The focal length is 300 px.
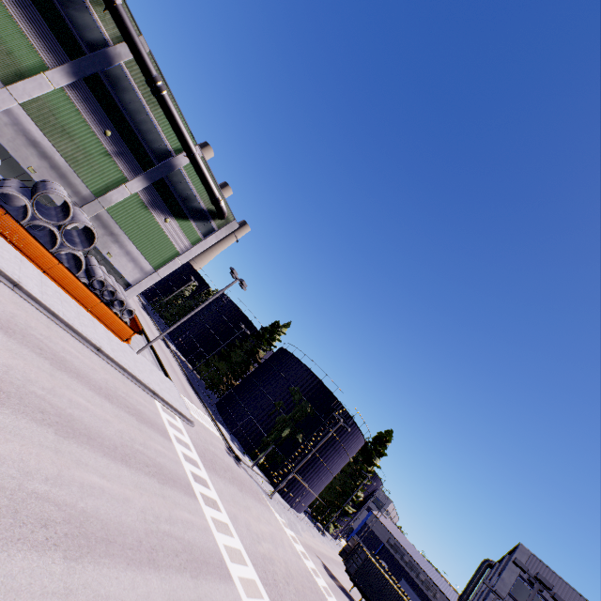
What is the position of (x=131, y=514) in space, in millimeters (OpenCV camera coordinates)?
(-5237, 6637, 9336)

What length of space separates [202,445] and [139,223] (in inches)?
795

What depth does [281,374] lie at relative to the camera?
3984 cm

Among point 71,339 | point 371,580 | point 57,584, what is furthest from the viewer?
point 371,580

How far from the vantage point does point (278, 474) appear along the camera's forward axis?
3450 cm

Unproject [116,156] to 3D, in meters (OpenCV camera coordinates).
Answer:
(-15.13, -11.88, 24.77)

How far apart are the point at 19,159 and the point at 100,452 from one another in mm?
23099

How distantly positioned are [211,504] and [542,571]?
3241 centimetres

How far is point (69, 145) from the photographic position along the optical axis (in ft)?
74.5

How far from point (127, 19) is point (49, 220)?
14944 mm

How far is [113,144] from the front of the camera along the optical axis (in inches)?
957

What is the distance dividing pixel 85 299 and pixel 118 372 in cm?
560

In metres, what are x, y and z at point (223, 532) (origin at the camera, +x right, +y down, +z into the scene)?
(-3.66, 10.97, 14.18)

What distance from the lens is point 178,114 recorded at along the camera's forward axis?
26.2m

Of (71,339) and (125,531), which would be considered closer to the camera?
(125,531)

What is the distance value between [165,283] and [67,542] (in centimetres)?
6575

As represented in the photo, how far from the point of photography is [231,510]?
1739 centimetres

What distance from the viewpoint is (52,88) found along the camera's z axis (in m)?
20.9

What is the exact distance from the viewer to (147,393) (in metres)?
19.4

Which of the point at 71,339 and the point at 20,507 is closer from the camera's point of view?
the point at 20,507

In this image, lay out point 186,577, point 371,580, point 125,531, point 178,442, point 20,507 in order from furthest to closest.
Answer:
1. point 371,580
2. point 178,442
3. point 186,577
4. point 125,531
5. point 20,507

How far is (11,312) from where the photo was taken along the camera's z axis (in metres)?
11.8
